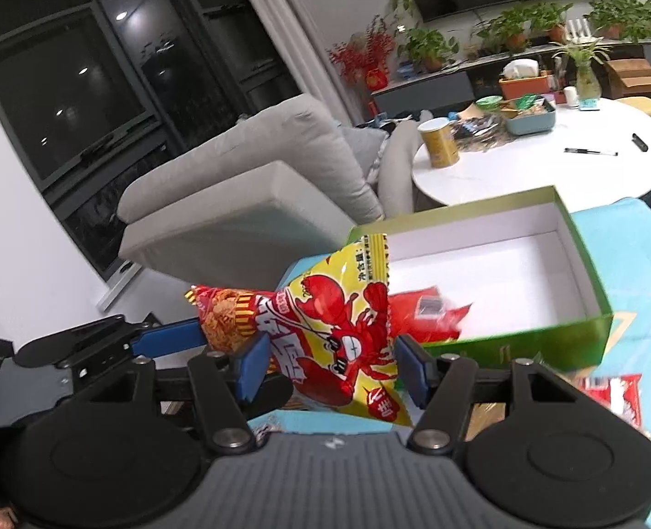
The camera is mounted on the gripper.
Depth reading at pixel column 250, row 236? Answer in a sentence.
Answer:
Pixel column 250, row 236 has a depth from the camera of 0.582 m.
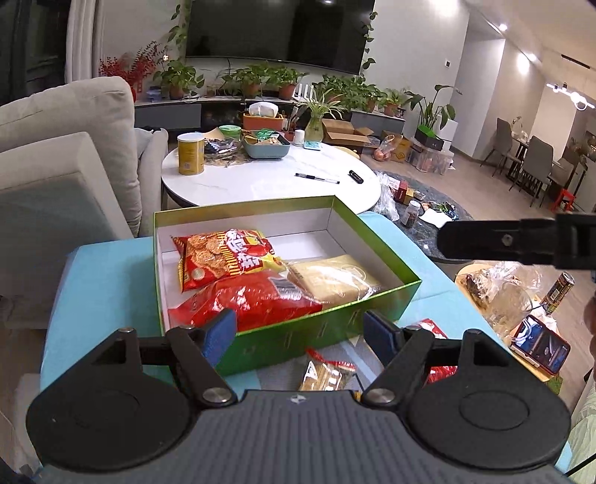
Depth reading at pixel column 63, row 317? Answer in a sentence.
Answer:
Pixel column 63, row 317 has a depth from the camera of 0.243 m.
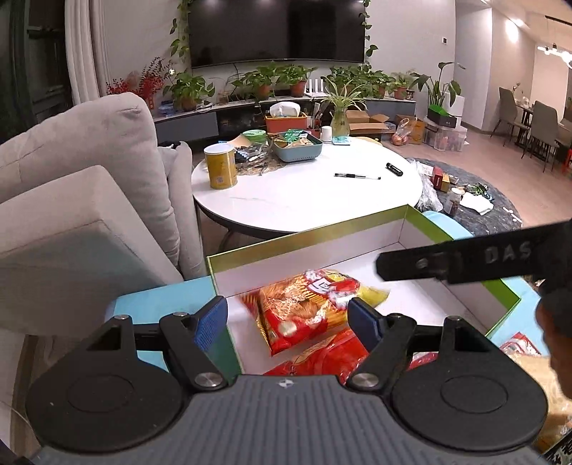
Depth reading at pixel column 164, row 101? Answer in a sentence.
Answer:
Pixel column 164, row 101 has a depth from the camera of 1.850 m.
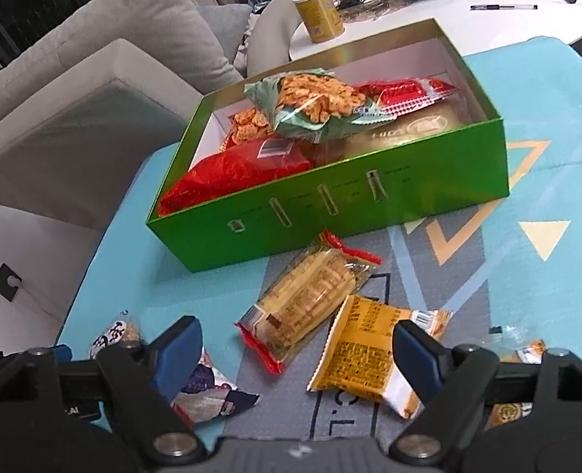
Depth reading at pixel column 297, row 75? Answer in a sentence.
Answer:
Pixel column 297, row 75 has a depth from the camera of 0.327 m.
